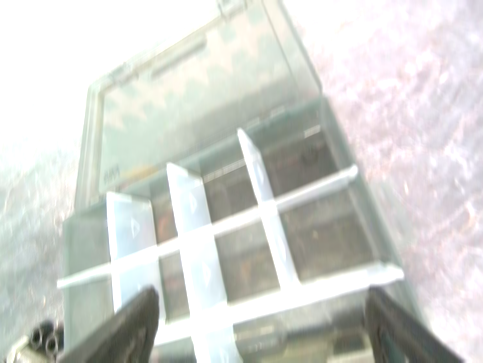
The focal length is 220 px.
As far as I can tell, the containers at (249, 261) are 21.3 cm from the camera.
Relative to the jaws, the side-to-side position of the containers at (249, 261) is 1.0 cm to the left.
